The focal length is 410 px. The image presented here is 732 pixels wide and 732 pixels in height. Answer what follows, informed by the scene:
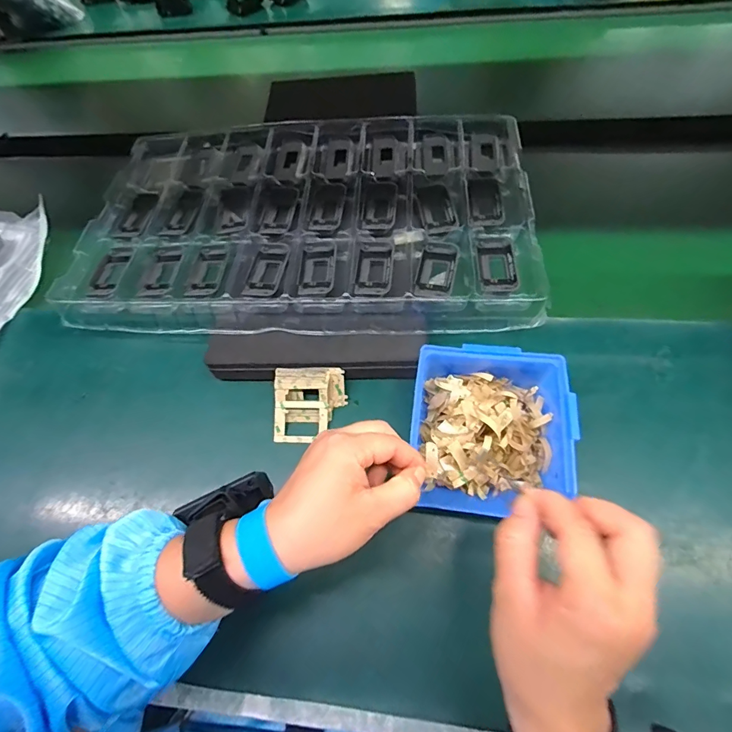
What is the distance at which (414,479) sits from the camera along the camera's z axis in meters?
0.274

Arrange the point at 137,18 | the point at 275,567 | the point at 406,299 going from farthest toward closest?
the point at 137,18 > the point at 406,299 > the point at 275,567

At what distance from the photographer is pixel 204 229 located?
1.599 feet

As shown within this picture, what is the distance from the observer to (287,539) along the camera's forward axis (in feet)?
0.789

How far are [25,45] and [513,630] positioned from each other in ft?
3.681

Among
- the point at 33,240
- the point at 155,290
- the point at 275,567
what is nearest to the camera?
the point at 275,567

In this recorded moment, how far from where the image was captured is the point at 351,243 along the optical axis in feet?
1.478

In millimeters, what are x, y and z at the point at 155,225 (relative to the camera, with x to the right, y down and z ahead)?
(-252, -168, 494)

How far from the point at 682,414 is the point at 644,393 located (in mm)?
36

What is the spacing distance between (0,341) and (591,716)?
0.614 meters

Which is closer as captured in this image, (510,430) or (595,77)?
(510,430)

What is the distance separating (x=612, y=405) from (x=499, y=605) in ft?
0.802

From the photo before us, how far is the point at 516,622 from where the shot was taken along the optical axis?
0.210 m

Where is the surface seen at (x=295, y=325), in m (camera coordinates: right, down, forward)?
(-0.073, -0.041, 0.427)

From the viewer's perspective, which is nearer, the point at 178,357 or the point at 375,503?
the point at 375,503

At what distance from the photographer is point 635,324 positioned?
1.353 feet

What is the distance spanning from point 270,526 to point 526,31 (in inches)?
37.81

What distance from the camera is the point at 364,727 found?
0.300m

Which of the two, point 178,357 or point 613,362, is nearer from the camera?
point 613,362

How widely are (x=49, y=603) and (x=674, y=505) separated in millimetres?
452

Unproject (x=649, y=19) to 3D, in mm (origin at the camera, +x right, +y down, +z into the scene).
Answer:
(476, -582, 694)

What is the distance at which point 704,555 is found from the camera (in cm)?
32.9

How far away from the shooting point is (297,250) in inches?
17.86
